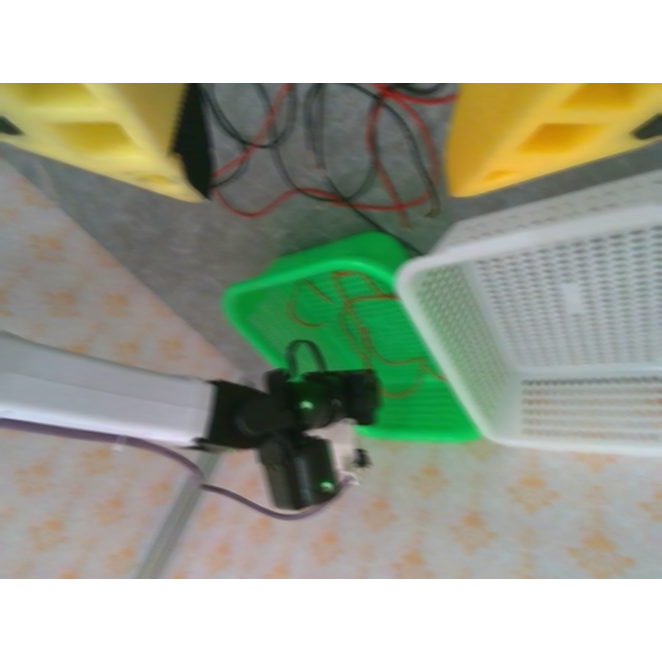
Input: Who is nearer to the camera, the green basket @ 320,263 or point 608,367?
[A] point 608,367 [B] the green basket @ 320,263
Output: [B]
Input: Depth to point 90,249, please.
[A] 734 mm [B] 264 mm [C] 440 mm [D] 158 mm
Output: [A]
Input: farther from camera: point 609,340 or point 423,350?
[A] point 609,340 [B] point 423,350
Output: [B]
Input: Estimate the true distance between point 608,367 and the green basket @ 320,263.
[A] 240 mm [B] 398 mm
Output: [B]
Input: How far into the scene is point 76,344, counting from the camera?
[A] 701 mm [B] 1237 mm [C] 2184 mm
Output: [A]
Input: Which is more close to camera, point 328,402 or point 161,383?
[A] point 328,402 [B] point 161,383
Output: [B]
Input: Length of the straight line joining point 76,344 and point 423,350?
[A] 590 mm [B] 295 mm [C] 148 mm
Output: [A]
